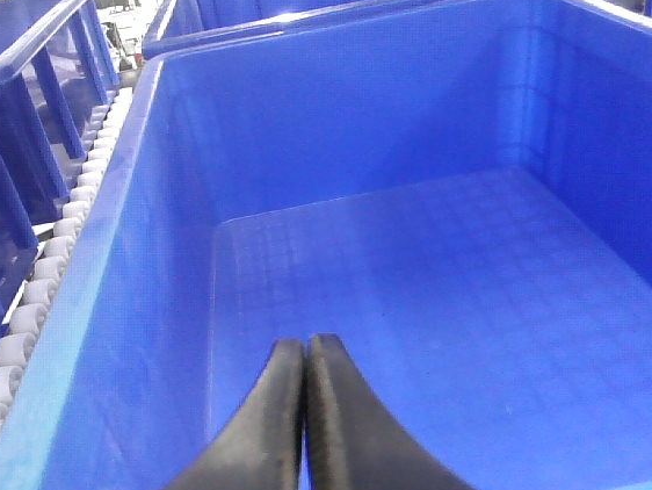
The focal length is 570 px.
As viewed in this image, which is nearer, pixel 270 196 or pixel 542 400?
pixel 542 400

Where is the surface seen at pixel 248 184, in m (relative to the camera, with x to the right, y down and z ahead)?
(-0.071, -0.056, 0.521)

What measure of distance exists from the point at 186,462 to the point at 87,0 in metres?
0.760

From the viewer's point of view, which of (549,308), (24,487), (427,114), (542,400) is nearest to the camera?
(24,487)

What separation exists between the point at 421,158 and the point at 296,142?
0.117m

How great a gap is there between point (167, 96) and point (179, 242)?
126 millimetres

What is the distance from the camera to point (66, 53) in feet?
2.382

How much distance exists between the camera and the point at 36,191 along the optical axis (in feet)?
1.828

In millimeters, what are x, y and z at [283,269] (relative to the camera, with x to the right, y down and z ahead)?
(-35, 21, 470)

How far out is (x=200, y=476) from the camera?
70 millimetres

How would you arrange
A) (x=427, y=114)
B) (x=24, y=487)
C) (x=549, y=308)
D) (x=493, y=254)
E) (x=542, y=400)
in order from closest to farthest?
1. (x=24, y=487)
2. (x=542, y=400)
3. (x=549, y=308)
4. (x=493, y=254)
5. (x=427, y=114)

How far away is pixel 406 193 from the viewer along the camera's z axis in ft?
1.770

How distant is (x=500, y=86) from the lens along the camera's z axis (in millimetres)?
496

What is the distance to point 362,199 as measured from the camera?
1.777ft

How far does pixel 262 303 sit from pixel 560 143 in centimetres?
27.4

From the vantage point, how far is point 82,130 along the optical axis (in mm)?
749

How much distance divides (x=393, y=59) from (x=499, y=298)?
21.1cm

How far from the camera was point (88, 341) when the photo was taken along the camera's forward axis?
20.5 centimetres

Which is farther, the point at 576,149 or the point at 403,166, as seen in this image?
the point at 403,166

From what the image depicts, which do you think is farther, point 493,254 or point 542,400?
point 493,254

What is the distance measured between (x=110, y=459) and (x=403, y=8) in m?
0.397

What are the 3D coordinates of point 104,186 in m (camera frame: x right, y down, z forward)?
(-0.112, -0.030, 0.286)

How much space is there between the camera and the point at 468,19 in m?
0.460
